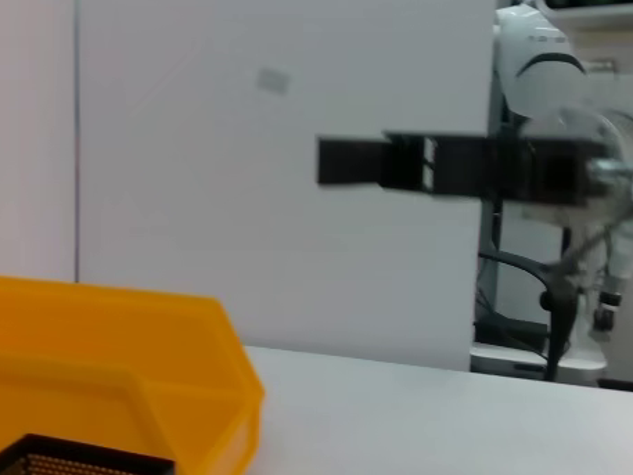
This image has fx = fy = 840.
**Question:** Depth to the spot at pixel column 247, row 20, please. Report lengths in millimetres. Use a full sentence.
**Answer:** Measured from the camera, the spot at pixel column 247, row 20 is 787mm away.

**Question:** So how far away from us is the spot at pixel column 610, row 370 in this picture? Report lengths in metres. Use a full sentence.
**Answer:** Along the camera's viewing axis, the spot at pixel column 610, row 370 is 2.894m out.

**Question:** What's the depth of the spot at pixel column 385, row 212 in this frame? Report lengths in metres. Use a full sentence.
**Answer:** The spot at pixel column 385, row 212 sits 0.805m from the camera.

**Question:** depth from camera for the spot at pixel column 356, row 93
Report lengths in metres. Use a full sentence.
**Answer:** The spot at pixel column 356, row 93 is at a depth of 0.787m.

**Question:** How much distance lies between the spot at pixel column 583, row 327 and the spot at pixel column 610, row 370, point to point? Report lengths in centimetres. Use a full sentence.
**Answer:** The 3D distance between the spot at pixel column 583, row 327 and the spot at pixel column 610, row 370 comes to 51.8cm.

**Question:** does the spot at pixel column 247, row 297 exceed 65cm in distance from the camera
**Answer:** Yes.

